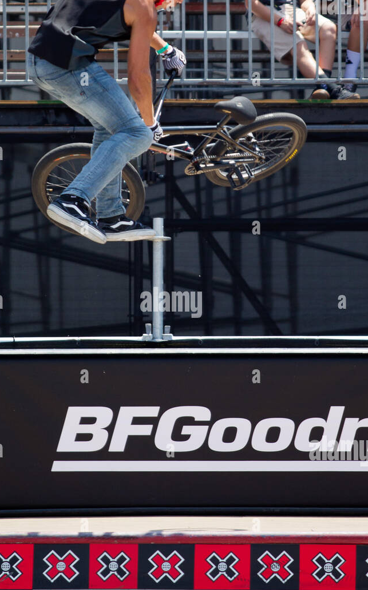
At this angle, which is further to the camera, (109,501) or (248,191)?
(248,191)

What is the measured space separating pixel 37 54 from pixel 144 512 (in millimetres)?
2916

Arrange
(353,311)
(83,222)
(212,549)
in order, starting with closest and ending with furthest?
(212,549)
(83,222)
(353,311)

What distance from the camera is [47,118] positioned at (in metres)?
14.7

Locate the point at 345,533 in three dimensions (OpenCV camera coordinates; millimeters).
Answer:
(782, 1151, 8172)

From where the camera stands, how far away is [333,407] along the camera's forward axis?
8.79 metres

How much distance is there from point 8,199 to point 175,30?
276 cm

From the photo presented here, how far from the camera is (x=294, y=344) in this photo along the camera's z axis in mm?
9087

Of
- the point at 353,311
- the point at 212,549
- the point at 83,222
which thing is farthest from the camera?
the point at 353,311

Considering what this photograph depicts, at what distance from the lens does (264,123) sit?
13.1 m

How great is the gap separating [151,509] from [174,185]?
20.9 ft

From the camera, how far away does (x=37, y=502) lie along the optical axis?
8.63 metres

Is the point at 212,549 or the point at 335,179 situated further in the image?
the point at 335,179

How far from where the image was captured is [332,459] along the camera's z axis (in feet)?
28.6

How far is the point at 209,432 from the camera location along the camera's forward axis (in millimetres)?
8723

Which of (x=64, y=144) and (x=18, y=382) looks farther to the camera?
(x=64, y=144)

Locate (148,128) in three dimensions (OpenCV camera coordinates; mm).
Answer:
(-214, -1003, 10248)

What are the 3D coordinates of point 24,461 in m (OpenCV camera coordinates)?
(-0.82, 0.85, 8.63)

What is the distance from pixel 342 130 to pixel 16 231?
293 cm

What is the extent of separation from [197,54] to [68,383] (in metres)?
7.79

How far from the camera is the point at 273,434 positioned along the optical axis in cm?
873

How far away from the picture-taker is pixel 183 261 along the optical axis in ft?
47.7

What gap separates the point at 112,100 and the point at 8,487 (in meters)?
2.59
